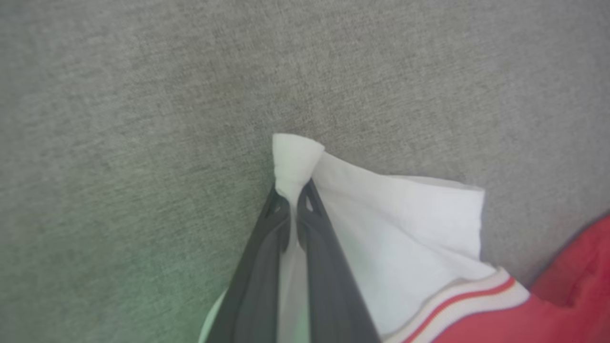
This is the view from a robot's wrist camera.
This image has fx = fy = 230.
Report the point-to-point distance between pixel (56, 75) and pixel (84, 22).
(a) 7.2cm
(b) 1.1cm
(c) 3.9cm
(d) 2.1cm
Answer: d
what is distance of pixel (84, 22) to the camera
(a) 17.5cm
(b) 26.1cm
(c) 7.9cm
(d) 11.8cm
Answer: c
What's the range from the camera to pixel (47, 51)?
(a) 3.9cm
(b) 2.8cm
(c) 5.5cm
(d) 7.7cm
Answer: d
